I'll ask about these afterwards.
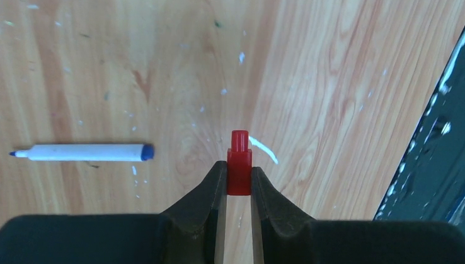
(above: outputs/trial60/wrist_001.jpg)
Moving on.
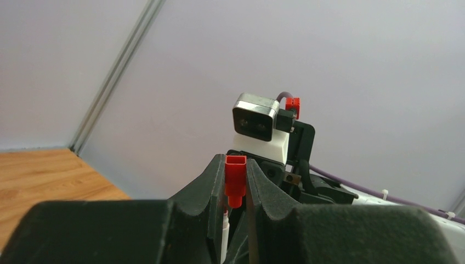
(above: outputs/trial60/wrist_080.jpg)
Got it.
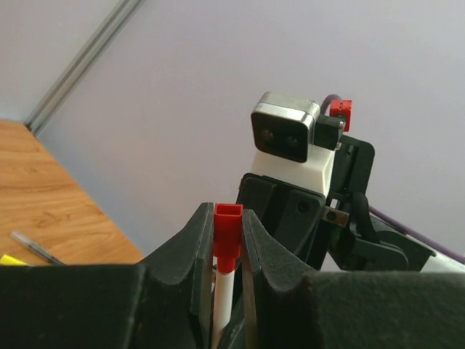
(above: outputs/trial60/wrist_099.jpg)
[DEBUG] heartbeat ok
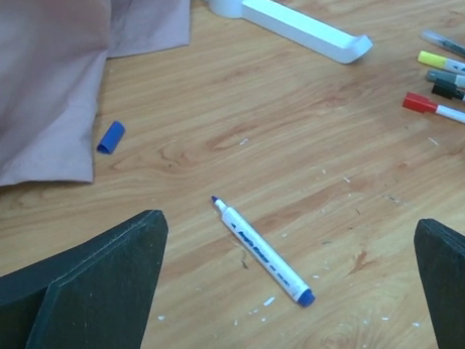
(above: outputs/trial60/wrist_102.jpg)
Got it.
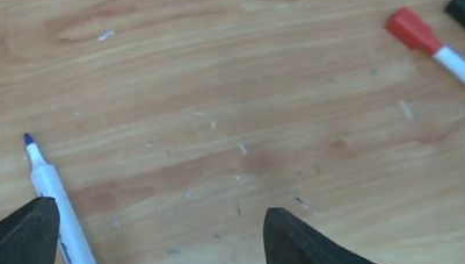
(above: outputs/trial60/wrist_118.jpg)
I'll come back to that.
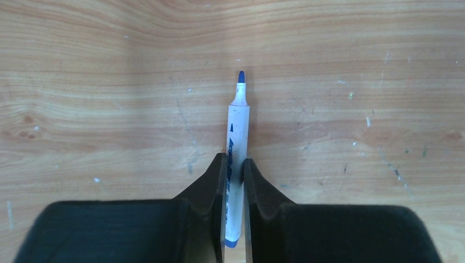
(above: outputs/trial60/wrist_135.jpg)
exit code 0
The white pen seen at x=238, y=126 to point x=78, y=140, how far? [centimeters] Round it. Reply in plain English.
Approximately 11 cm.

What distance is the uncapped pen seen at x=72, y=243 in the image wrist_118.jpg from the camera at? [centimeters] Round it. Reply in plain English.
The camera is 23 cm from the uncapped pen seen at x=72, y=243 in the image wrist_118.jpg.

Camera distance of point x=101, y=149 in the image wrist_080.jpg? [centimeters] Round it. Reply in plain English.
The camera is 78 cm from point x=101, y=149 in the image wrist_080.jpg.

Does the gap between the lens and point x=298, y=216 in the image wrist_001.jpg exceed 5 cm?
Yes.

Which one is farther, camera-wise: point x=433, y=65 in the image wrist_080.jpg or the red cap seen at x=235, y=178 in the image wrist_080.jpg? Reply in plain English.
Point x=433, y=65 in the image wrist_080.jpg is the more distant one.

